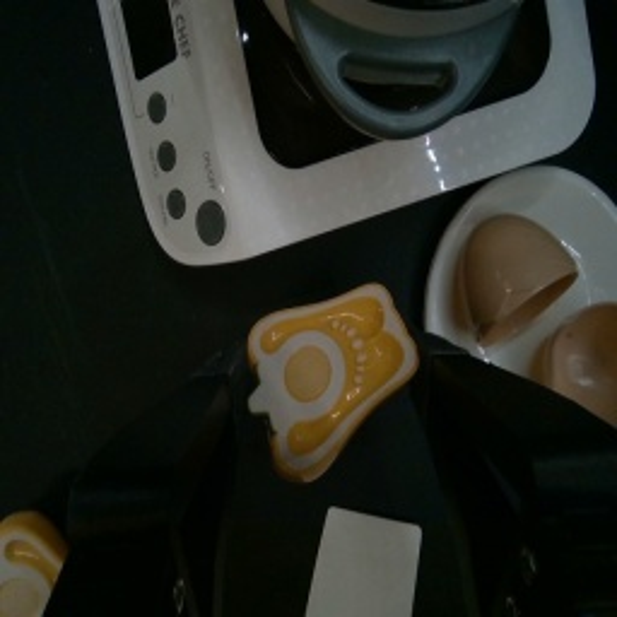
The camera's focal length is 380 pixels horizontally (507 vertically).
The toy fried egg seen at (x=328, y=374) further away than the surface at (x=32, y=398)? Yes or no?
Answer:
no
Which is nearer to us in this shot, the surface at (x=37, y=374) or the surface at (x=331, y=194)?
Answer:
the surface at (x=331, y=194)
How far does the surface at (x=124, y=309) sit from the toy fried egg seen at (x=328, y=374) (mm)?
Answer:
roughly 163 millimetres
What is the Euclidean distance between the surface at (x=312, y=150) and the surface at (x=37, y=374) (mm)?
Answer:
roughly 187 millimetres
